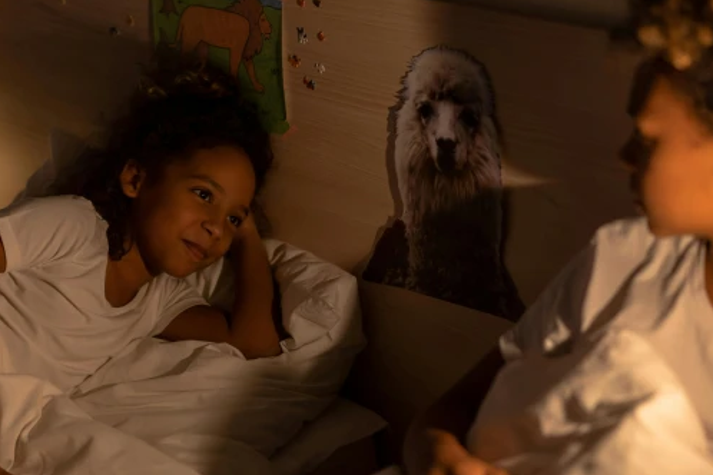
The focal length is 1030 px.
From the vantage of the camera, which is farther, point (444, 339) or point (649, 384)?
point (444, 339)

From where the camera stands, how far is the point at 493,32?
1.09 meters

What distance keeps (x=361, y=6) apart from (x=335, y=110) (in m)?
0.15

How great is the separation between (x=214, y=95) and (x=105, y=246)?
26 cm

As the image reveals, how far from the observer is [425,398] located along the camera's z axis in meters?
1.37

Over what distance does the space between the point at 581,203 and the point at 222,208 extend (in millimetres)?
506

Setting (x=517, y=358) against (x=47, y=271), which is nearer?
(x=517, y=358)

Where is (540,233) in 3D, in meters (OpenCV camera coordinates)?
(0.21, 0.00, 1.14)

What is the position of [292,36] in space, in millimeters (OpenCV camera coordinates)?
(-81, -256, 1310)

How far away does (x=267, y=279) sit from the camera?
56.5 inches

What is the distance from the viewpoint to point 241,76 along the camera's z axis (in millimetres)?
1393

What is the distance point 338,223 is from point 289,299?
0.41 feet

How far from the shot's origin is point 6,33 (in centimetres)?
173

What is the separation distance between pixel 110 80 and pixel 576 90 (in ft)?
2.66

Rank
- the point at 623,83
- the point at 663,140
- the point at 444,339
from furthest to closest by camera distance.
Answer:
the point at 444,339
the point at 623,83
the point at 663,140

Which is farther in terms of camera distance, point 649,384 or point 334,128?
point 334,128

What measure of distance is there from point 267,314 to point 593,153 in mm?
543

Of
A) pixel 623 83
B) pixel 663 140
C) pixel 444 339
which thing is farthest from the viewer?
pixel 444 339

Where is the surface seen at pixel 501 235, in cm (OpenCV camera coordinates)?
(17, 0, 118)

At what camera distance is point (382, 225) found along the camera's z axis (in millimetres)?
1321

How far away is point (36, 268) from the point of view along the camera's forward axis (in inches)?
54.8

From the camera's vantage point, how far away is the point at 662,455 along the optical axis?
2.61 feet

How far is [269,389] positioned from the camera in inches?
53.2
